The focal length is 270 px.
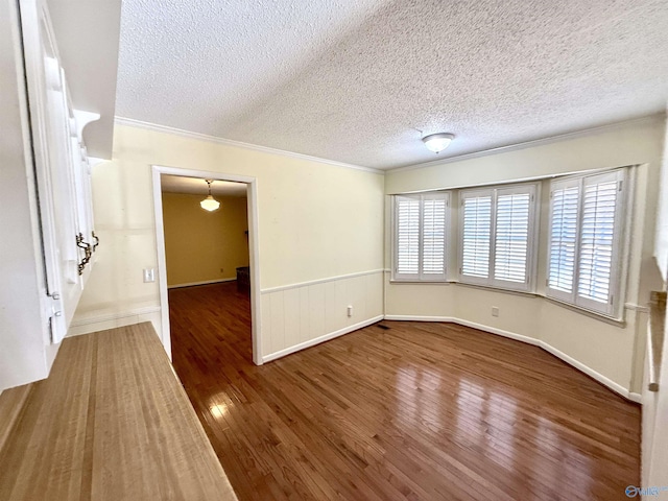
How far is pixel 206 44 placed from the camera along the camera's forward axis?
4.17 ft

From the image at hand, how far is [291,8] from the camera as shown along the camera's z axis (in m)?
1.09

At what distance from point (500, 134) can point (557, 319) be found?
2.18 metres

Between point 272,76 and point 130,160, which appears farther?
point 130,160

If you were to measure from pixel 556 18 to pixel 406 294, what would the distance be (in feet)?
11.6

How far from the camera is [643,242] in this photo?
7.34 feet

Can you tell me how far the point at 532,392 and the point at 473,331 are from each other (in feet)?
4.53

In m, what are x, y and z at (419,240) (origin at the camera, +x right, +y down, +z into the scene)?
(1.32, -0.15, 4.11)

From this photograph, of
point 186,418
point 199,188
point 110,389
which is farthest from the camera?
point 199,188

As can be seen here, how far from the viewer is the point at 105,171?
201cm

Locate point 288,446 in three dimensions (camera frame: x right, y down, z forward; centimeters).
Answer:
(-32, 138, 187)

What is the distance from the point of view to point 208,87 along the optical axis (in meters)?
1.65

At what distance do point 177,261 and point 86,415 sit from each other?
6.51 m

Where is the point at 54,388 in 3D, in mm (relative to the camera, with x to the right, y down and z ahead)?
(-1271, 630, 1211)

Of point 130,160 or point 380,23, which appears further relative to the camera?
point 130,160

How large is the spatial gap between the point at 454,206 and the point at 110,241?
13.2ft

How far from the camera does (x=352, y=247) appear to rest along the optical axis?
152 inches

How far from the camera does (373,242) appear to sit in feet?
13.6

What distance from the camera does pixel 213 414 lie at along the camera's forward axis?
219cm

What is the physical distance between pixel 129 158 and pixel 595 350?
4.54 meters

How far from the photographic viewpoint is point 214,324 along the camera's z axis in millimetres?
4270

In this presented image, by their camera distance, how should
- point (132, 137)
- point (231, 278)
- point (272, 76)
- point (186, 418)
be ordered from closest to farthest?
point (186, 418), point (272, 76), point (132, 137), point (231, 278)

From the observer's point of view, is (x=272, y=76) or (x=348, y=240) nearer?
(x=272, y=76)
